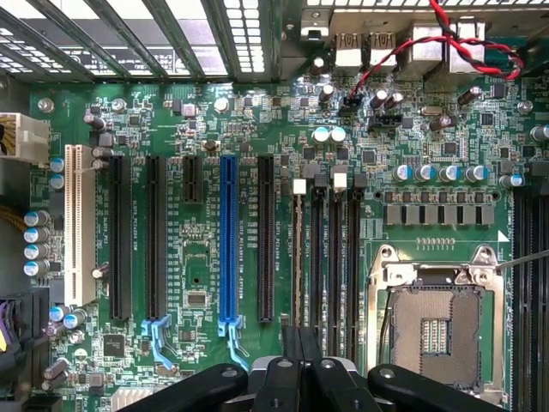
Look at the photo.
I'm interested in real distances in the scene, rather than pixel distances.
- the spot at pixel (379, 225) distance from the spot at pixel (545, 134): 0.10 m
- camera depth of the spot at pixel (545, 134): 0.18 m
- camera-to-spot at pixel (528, 168) distance: 0.19 m
- the spot at pixel (528, 68) camera range: 0.18 m
- measured depth of the spot at pixel (455, 289): 0.19 m
- the spot at pixel (150, 75) distance to camera: 0.19 m
- the spot at pixel (205, 247) depth value: 0.19 m
- the spot at pixel (379, 225) camera depth: 0.19 m
